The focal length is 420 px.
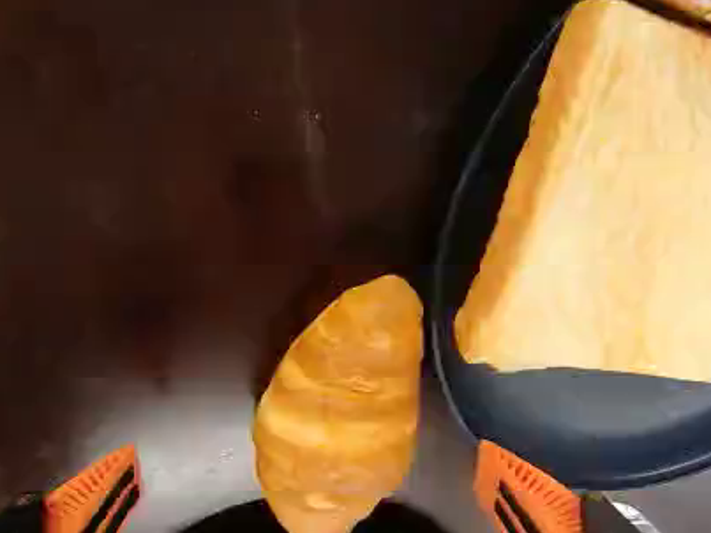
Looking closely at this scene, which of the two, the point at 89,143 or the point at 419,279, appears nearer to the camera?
the point at 89,143

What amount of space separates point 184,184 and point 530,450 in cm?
20.4

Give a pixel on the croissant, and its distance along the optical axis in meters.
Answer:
(344,410), 0.152 meters

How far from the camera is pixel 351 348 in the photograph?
15.4 centimetres

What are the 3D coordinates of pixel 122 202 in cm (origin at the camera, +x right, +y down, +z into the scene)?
(-8.2, -2.2, 14.6)

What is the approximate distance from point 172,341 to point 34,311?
0.05m

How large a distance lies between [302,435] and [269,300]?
55 mm

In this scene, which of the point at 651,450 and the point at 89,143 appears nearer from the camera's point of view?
the point at 89,143

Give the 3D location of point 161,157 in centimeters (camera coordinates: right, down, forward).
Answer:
(-6.6, -3.6, 14.5)

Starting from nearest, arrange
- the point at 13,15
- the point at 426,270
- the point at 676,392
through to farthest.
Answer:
the point at 13,15 → the point at 426,270 → the point at 676,392

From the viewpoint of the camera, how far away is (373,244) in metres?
0.17

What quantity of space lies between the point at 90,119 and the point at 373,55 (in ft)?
0.31

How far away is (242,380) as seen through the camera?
17.8 centimetres

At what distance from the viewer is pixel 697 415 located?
0.23 m

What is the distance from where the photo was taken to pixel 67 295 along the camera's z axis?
15.1 centimetres

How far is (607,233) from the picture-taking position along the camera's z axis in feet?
0.48

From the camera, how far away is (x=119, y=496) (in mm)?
138

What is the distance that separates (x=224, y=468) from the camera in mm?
191
